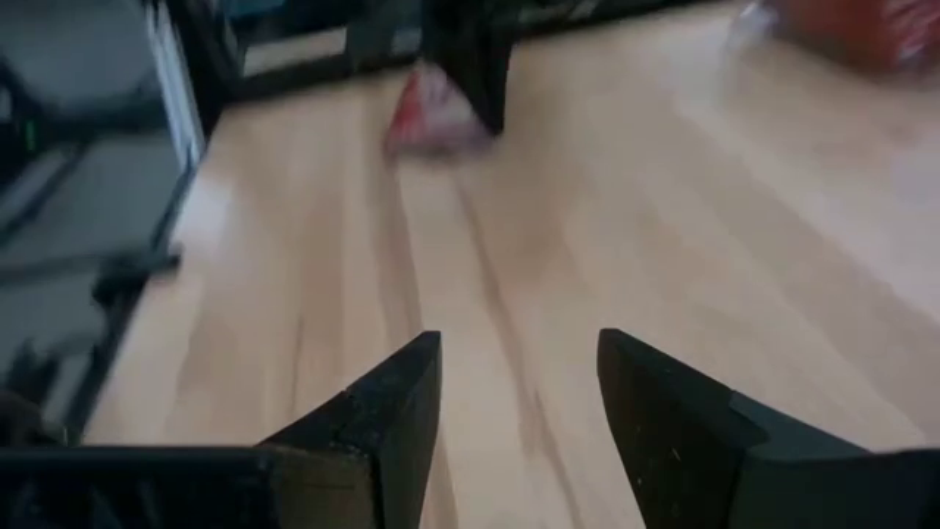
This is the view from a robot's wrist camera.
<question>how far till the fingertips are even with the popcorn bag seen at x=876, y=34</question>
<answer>0.305 m.</answer>
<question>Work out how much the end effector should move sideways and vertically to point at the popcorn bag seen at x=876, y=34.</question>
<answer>Right by 0.295 m and up by 0.095 m.</answer>
